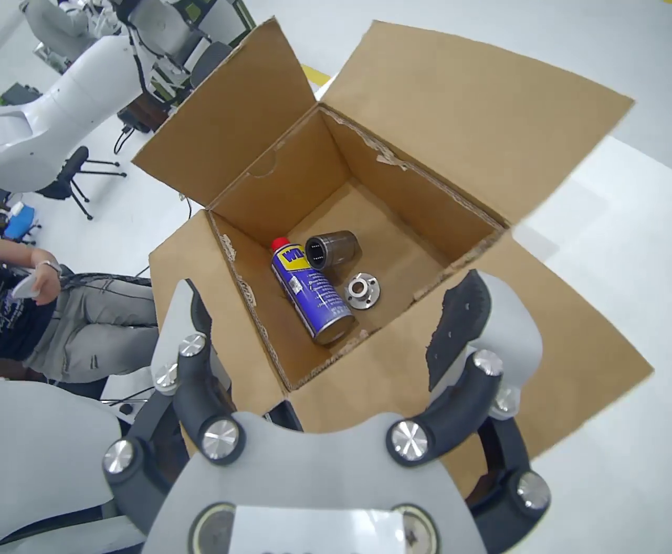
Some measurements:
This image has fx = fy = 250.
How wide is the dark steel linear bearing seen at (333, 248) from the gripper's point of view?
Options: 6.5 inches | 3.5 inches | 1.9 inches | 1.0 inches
1.9 inches
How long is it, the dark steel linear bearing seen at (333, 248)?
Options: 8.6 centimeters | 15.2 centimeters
8.6 centimeters
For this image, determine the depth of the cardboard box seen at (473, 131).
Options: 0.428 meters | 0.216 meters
0.216 meters
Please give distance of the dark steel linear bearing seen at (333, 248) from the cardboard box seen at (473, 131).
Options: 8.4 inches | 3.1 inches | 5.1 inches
8.4 inches
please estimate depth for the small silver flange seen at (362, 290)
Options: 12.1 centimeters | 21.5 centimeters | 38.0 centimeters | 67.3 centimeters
38.0 centimeters
